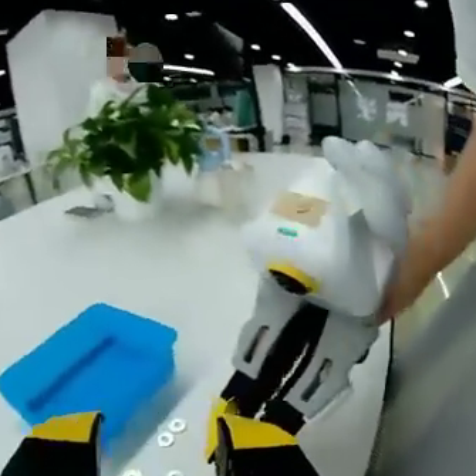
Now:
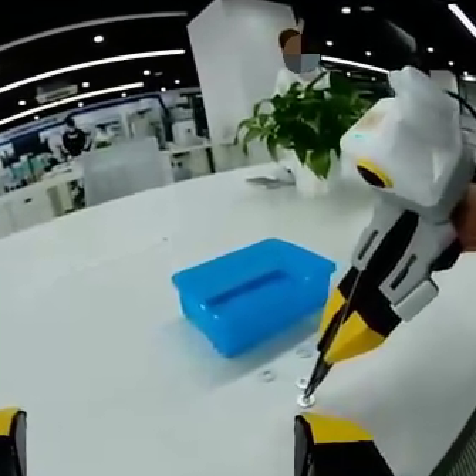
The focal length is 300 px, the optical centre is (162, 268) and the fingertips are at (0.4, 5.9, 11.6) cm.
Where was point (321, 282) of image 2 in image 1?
[163, 352]
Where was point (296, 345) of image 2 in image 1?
[153, 434]
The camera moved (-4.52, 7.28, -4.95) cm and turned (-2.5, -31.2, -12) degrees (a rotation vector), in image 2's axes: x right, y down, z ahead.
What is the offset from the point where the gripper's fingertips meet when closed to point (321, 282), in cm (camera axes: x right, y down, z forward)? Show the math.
Same point in image 1: (163, 352)
Lens distortion: noticeable, but triangulation still works here
Corrected for the turn = (163, 352) rotated by (2.5, 31.2, 12) degrees = (322, 366)
Shift in y = 366 - 282 = 84 px
Pixels from centre = 366 - 268 = 98 px
Depth = (focal length · move down - pixels from centre · move ahead) / shift = (300 · 7.28 - 98 · (-4.95)) / 84 = (2184 - (-485.1)) / 84 = 2669.1 / 84 = 31.8 cm
Right of the camera ≈ 18.7 cm
Down from the camera ≈ 1.6 cm
Offset = (right, down, depth) - fingertips = (18.7, 1.6, 31.8) - (0.4, 5.9, 11.6) = (18.3, -4.3, 20.2) cm
Between the fingers? no
